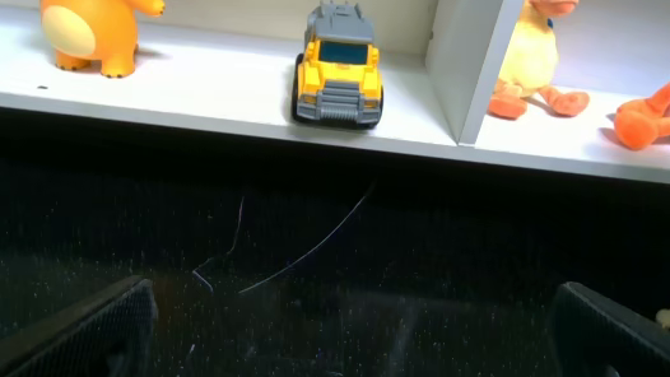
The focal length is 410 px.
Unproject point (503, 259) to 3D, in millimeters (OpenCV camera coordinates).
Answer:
(138, 58, 340)

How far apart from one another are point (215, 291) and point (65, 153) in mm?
233

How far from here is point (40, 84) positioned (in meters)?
0.301

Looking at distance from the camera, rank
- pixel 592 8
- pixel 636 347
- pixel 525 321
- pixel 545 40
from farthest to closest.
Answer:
pixel 592 8 → pixel 545 40 → pixel 525 321 → pixel 636 347

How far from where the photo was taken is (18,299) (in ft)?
0.838

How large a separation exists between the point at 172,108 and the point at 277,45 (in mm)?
176

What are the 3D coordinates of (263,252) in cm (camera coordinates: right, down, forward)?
(-5.5, 4.9, 31.5)

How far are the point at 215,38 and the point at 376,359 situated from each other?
13.65 inches

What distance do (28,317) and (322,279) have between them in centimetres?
18.6

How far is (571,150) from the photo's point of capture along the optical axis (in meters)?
0.306

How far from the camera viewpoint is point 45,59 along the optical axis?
0.338m

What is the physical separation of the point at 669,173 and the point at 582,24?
163mm

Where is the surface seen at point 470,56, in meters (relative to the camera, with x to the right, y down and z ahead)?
(0.095, -0.093, 0.290)

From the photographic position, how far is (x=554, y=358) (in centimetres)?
26.9

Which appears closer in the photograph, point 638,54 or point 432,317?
point 432,317

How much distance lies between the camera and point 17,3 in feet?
1.444

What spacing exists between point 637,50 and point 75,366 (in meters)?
0.494

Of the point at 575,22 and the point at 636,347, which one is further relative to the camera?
the point at 575,22

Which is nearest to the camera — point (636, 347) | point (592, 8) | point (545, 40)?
point (636, 347)

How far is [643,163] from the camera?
306mm

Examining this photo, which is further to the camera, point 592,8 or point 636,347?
point 592,8

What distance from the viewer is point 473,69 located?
284 millimetres

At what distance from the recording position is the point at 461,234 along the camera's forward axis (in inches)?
14.18
